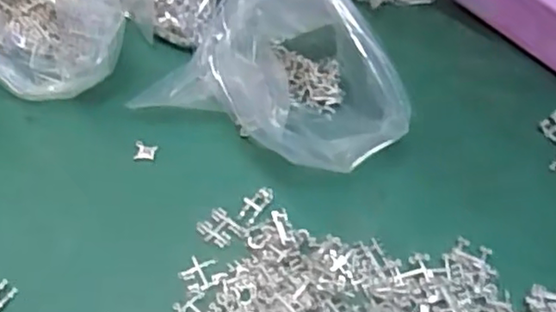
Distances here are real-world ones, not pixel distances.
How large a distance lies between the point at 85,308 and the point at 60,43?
0.827ft

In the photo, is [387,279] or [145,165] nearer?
[387,279]

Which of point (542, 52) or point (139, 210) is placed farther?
point (542, 52)

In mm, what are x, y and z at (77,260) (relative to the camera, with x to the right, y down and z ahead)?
(-140, 73, 444)

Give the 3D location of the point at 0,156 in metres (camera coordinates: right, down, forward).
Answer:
(-0.223, 0.001, 0.507)

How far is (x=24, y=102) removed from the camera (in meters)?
0.529

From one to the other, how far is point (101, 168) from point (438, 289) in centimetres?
26.5

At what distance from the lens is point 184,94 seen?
1.736 feet

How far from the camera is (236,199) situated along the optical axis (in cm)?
48.0

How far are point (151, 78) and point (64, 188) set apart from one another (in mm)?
118

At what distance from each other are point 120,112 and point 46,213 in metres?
0.103

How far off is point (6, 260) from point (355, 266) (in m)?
0.240

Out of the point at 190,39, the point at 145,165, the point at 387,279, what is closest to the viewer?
the point at 387,279

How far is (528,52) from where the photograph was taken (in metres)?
0.591

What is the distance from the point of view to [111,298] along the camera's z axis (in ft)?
1.385

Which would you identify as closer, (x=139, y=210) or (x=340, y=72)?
(x=139, y=210)

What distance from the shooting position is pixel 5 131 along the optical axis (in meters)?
0.520

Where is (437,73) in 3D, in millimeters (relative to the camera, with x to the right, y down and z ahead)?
(142, -74, 587)

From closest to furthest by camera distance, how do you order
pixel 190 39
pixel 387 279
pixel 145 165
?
pixel 387 279 < pixel 145 165 < pixel 190 39

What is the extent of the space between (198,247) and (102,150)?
0.392 feet

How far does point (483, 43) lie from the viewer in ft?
1.998

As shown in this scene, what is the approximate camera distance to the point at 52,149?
510 millimetres

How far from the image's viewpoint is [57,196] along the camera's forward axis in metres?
0.484
